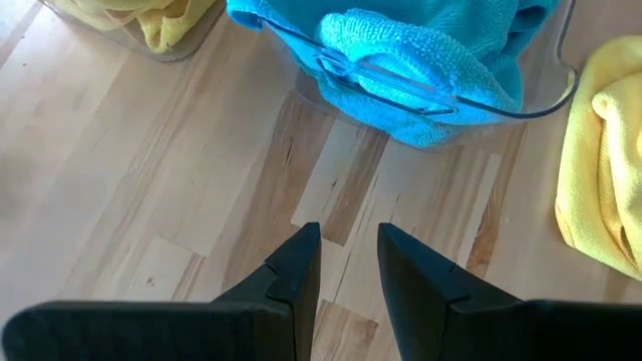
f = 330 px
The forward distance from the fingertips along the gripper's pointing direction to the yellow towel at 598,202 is 12.2 cm.
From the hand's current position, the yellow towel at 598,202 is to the right.
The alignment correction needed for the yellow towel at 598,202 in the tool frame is 19.2 cm right and 3.8 cm down.
